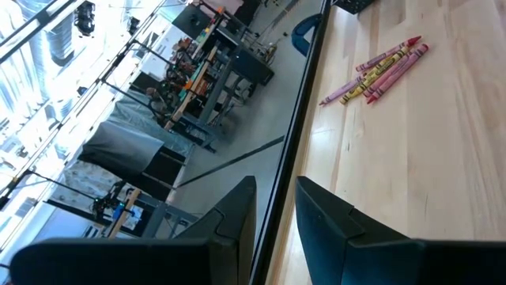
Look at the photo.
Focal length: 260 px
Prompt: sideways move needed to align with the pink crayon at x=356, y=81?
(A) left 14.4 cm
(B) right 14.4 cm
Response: B

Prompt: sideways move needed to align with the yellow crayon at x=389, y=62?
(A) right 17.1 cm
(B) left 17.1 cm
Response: A

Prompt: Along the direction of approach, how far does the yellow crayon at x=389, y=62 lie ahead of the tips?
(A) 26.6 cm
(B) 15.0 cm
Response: A

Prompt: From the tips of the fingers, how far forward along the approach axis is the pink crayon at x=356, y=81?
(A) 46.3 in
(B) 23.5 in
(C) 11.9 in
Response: C

